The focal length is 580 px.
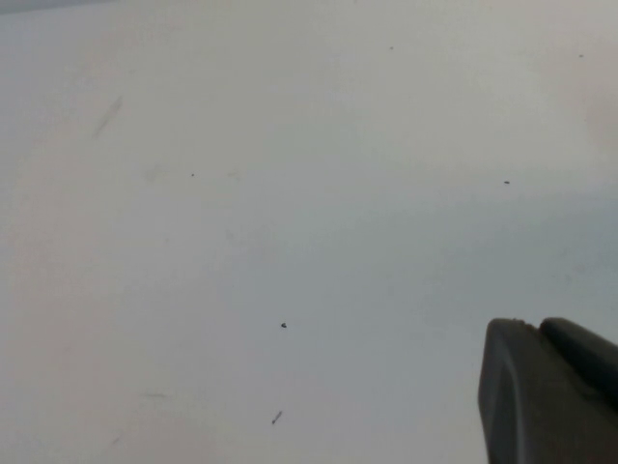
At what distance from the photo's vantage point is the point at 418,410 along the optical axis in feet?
0.83

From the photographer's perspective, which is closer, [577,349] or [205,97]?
[577,349]

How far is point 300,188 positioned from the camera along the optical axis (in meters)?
0.38

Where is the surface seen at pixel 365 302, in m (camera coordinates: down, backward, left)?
(0.032, -0.301, -0.031)

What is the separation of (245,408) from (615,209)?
22.7cm

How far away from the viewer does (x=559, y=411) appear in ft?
0.26

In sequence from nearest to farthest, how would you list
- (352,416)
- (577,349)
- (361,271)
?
(577,349) → (352,416) → (361,271)

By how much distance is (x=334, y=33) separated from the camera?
20.26 inches

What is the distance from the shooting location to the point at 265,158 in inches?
16.01

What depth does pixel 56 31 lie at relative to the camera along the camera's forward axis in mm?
586

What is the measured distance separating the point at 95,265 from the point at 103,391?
93 millimetres

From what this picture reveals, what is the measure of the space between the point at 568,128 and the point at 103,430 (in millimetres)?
331

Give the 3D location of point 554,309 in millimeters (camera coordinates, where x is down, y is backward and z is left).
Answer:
(33, -280, -119)

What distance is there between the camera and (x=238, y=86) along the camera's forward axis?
0.47 meters

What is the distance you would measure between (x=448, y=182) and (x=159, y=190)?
0.624 ft

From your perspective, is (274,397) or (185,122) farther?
(185,122)

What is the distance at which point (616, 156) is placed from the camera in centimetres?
35.9

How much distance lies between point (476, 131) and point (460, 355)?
7.24 inches

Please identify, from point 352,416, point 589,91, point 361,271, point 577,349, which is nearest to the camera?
point 577,349

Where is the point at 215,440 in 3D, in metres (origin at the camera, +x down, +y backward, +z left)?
(0.088, -0.258, 0.039)

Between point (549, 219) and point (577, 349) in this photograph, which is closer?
point (577, 349)

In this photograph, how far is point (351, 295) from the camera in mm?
306

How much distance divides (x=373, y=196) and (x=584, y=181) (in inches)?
4.85
